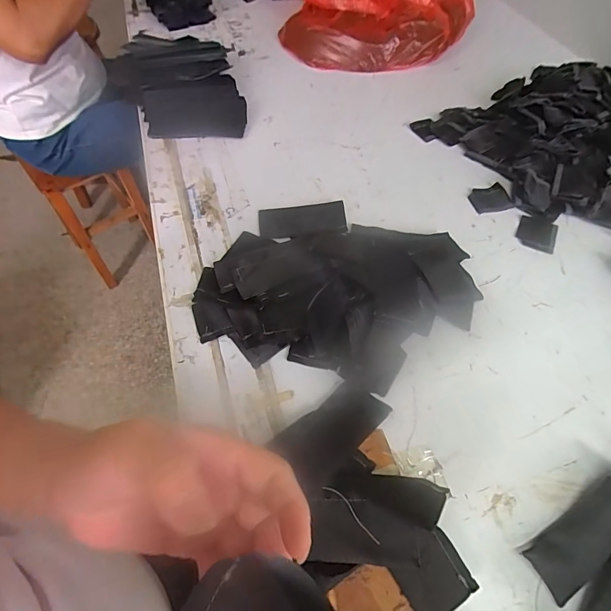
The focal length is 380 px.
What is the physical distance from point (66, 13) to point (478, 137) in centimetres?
80.5

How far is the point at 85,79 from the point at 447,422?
1.081m

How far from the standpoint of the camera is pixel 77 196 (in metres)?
1.648

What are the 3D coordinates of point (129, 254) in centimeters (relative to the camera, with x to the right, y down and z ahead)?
(-68.7, -19.7, 149.6)

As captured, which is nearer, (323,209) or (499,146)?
(323,209)

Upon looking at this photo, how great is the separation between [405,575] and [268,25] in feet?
3.294

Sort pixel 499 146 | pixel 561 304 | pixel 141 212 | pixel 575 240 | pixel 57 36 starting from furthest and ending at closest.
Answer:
pixel 141 212 → pixel 57 36 → pixel 499 146 → pixel 575 240 → pixel 561 304

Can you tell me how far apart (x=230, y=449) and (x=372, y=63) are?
0.775 metres

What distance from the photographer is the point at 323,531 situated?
0.301 metres

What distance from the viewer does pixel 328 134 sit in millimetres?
638

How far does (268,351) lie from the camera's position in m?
0.412

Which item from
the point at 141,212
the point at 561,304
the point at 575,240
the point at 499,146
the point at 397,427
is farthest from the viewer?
the point at 141,212

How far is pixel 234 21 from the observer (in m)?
0.863

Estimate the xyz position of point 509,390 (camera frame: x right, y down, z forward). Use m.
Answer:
(0.212, 0.089, 0.398)

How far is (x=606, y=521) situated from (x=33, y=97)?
119.4 cm

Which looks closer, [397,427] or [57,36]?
[397,427]

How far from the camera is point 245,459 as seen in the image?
192mm

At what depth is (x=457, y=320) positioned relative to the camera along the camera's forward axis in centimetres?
43.0

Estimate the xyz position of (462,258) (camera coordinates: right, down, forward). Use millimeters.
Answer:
(190, -57, 464)

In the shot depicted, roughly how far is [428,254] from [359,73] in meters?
0.492

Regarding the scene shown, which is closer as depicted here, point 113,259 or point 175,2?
point 175,2

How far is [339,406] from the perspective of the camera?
37.9 centimetres

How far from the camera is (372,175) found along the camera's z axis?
0.579 m
